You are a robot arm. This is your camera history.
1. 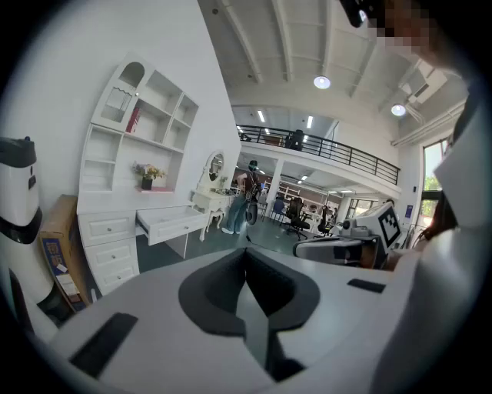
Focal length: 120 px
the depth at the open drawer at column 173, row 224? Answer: 0.73 meters.
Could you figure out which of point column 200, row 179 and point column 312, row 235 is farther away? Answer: Point column 312, row 235.
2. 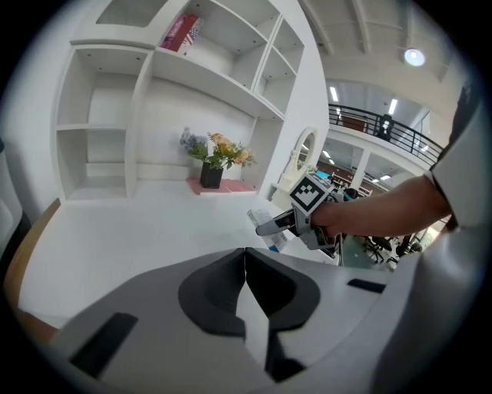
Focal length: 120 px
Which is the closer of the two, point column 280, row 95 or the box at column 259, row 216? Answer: The box at column 259, row 216.
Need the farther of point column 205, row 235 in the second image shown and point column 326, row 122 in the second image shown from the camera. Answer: Point column 326, row 122 in the second image shown.
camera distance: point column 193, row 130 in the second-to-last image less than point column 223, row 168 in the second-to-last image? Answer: Yes.
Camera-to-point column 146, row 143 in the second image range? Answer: 0.44 meters.
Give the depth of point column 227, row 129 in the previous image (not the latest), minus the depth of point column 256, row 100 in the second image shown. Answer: 1.77 meters.
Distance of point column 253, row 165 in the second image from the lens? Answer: 0.82 meters.
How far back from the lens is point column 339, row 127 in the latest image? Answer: 2.79 meters.
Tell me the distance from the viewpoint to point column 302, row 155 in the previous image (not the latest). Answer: 4.01 meters.
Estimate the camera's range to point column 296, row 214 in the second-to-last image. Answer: 3.45 meters.
